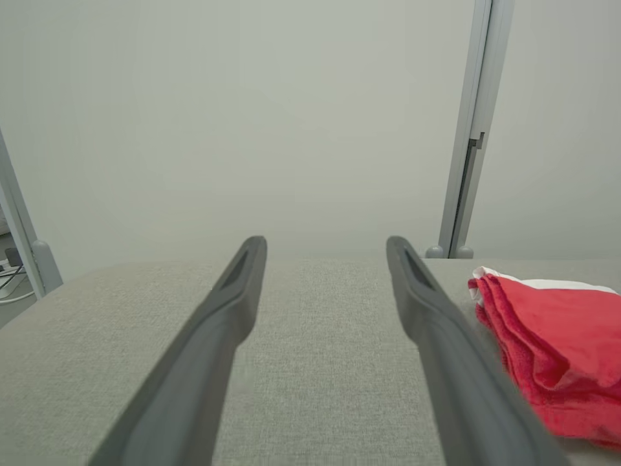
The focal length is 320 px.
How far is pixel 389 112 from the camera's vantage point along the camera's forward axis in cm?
61.8

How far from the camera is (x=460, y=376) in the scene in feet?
0.198

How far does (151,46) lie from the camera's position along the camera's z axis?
24.03 inches

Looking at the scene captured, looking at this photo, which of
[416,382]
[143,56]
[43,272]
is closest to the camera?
[416,382]

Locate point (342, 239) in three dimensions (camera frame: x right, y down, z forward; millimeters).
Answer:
(77, 15, 751)

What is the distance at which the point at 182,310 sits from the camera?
0.355m

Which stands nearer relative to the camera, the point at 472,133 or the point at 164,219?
the point at 472,133

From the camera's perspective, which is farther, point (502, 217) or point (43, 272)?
point (43, 272)

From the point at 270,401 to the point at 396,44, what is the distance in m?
0.606

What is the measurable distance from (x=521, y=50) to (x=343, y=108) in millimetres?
350

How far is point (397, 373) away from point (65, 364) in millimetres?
290

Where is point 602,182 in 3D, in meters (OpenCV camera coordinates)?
(0.643, -0.111, 0.633)

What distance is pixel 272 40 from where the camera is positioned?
585 millimetres

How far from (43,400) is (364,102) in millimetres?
617

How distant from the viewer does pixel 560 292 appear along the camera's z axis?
272mm

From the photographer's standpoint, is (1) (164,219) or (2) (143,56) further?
(1) (164,219)

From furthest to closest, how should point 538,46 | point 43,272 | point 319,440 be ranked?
point 43,272 → point 538,46 → point 319,440

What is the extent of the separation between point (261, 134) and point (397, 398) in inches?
22.23

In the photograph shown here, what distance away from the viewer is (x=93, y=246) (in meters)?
0.828

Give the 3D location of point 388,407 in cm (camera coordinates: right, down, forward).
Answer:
(5.7, 12.8, 23.1)

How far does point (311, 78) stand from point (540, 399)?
599 mm

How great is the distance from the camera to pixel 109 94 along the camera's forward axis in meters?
0.658

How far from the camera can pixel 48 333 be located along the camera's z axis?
0.337 metres
